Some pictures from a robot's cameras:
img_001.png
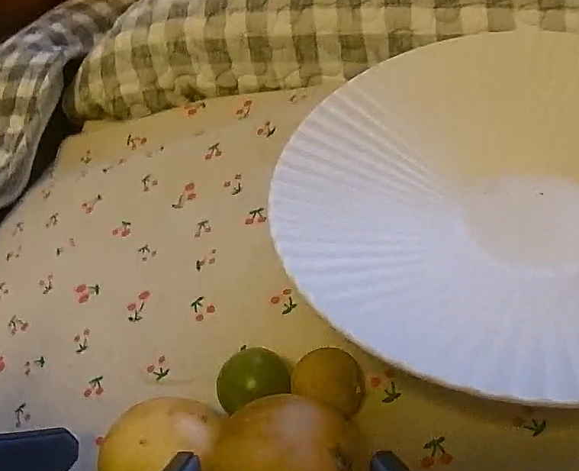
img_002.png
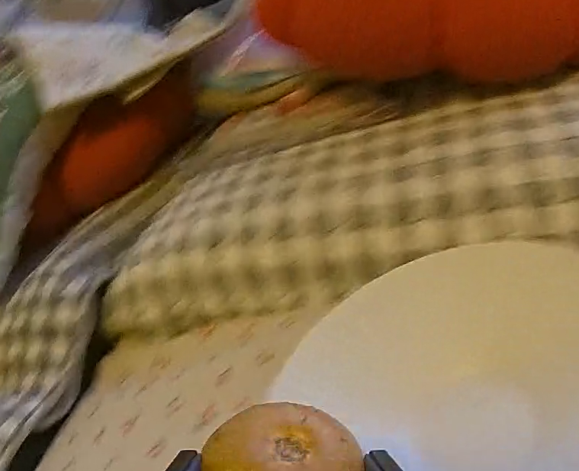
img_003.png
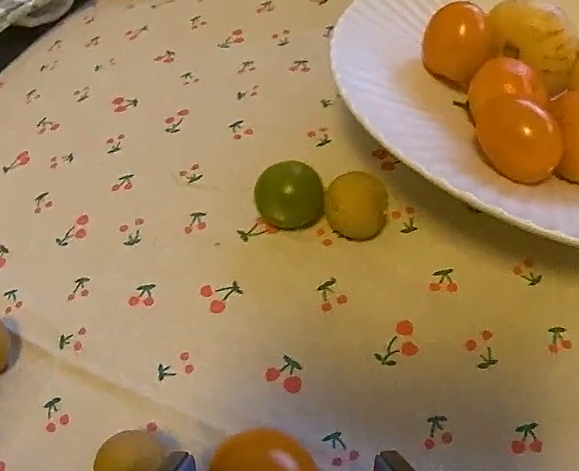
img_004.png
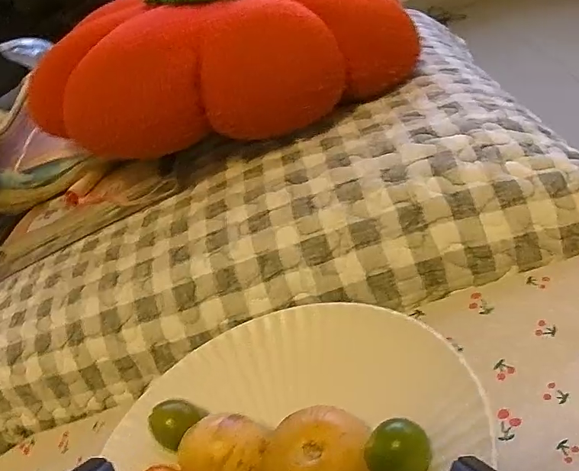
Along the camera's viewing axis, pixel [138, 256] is 0.41 meters out.
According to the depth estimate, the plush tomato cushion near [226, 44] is 0.41 meters from the camera.
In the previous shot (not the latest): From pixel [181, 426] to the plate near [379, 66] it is 0.17 meters.
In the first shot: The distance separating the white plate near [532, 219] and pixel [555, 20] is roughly 0.14 meters.
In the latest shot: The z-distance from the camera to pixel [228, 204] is 0.41 meters.
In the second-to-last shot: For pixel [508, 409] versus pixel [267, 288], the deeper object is pixel [267, 288].
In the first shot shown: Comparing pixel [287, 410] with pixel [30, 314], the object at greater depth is pixel [30, 314].
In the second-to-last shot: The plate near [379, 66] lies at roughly 0.24 meters from the camera.
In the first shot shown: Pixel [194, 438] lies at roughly 0.17 meters from the camera.
